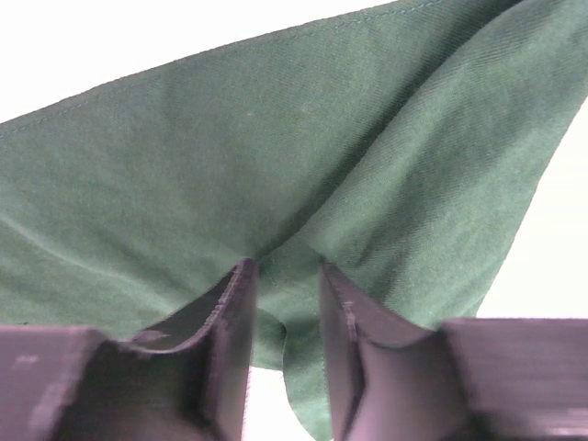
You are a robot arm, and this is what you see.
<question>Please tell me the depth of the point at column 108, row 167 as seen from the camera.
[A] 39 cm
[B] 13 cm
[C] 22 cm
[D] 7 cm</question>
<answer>[B] 13 cm</answer>
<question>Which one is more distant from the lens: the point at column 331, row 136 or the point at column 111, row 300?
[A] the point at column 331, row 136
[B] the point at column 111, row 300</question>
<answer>[B] the point at column 111, row 300</answer>
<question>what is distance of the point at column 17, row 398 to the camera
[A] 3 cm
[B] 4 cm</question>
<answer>[A] 3 cm</answer>
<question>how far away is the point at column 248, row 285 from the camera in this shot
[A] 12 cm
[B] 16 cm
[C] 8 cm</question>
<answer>[A] 12 cm</answer>
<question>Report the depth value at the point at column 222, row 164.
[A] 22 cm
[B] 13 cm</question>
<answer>[B] 13 cm</answer>
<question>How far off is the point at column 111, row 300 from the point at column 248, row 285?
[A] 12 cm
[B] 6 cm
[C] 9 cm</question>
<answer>[C] 9 cm</answer>
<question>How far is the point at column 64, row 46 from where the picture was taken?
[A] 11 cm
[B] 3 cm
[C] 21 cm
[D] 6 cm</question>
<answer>[A] 11 cm</answer>
